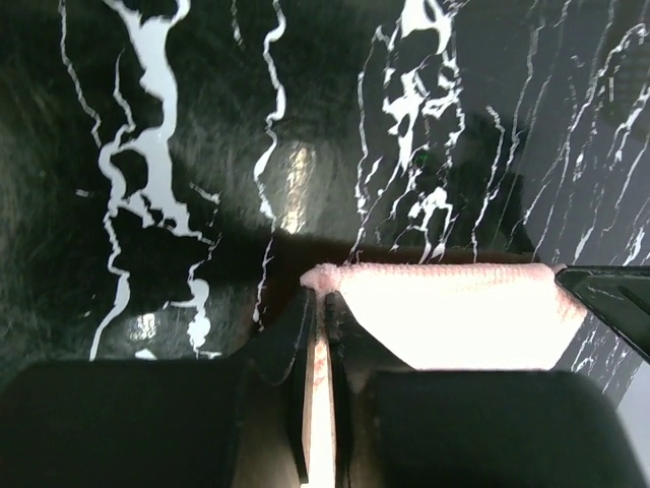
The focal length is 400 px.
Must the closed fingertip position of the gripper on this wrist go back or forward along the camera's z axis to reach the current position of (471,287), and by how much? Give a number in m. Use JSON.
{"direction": "forward", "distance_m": 0.062}

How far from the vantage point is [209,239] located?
13.7 cm

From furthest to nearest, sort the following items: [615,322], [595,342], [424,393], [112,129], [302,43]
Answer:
[595,342] → [615,322] → [302,43] → [112,129] → [424,393]

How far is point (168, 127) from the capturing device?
0.116 m

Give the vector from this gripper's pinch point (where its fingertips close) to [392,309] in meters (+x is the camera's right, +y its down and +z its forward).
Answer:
(0.033, 0.009, 0.036)

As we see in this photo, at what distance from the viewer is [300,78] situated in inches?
5.22

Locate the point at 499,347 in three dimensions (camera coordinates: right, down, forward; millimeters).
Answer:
(112, 64, 255)

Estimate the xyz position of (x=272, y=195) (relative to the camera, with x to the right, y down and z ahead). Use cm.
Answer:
(-2.0, -1.9, 14.4)

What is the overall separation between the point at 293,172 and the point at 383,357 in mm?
83

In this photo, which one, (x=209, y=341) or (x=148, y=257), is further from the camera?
(x=209, y=341)

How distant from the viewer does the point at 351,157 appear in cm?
15.7

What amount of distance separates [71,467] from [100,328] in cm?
11.4

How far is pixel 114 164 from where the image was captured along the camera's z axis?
0.112 m

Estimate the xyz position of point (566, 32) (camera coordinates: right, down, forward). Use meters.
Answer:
(0.123, -0.110, 0.200)

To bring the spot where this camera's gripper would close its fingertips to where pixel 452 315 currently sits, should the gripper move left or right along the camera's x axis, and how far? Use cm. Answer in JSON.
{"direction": "right", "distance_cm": 6.8}

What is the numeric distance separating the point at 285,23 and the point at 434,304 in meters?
0.140

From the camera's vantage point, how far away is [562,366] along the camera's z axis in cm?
39.7

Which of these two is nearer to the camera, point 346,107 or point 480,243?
point 346,107

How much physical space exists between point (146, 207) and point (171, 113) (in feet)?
0.097

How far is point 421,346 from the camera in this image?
0.209 metres

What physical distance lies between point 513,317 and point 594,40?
164mm

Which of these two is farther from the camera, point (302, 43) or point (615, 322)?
point (615, 322)

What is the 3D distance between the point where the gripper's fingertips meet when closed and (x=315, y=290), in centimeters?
1.0

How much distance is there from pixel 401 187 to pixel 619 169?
22.6 cm

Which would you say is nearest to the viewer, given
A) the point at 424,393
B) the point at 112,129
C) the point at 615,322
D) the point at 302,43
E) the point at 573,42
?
the point at 424,393

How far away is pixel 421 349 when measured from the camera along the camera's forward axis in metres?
0.211

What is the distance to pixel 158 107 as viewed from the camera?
11.3 centimetres
